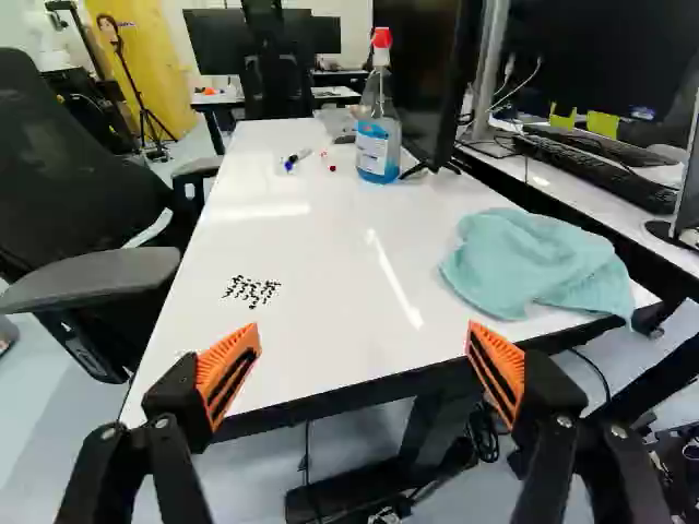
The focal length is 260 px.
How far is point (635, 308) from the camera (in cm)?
29.4
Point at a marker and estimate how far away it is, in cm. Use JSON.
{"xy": [296, 161], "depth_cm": 69.5}
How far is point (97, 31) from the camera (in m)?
2.703
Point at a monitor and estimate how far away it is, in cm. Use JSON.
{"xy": [428, 76], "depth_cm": 49.6}
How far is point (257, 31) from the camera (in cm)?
115.7
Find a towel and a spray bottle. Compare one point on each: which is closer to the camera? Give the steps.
Towel: at (535, 265), depth ≈ 32.7 cm
Spray bottle: at (379, 121), depth ≈ 52.7 cm
Depths: 32.7 < 52.7
Closer to the camera: towel
